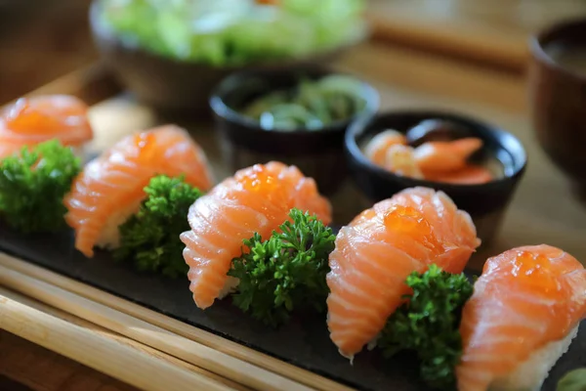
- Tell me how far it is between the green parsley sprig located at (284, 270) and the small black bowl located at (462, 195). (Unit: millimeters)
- roughly 91 millimeters
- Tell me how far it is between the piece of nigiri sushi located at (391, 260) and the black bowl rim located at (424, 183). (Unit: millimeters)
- roughly 61 millimeters
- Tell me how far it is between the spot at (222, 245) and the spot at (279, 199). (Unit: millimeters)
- roughly 30 millimeters
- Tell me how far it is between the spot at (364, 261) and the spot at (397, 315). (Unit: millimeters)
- roughly 22 millimeters
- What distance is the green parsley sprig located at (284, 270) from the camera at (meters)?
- roughly 0.352 meters
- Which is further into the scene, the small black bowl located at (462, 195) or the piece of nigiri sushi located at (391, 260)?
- the small black bowl
